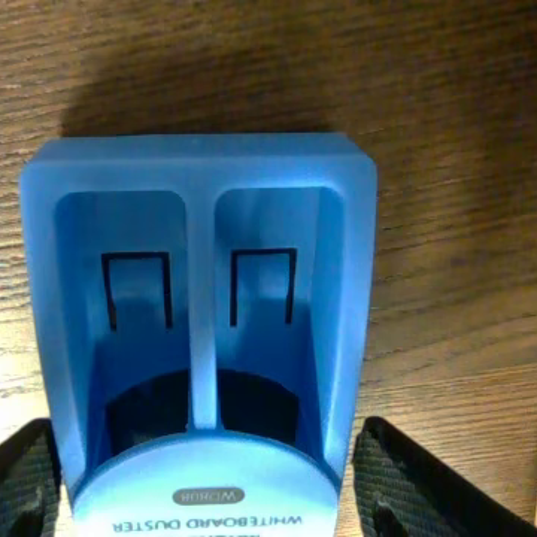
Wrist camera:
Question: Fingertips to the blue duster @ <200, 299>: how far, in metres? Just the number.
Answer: 0.037

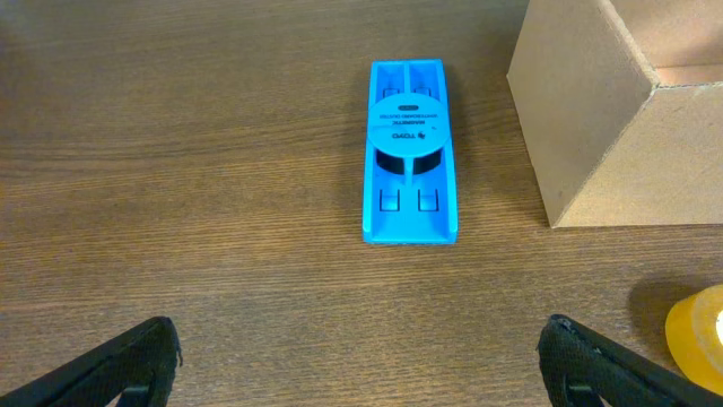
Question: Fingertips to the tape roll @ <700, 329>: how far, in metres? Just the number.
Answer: 0.163

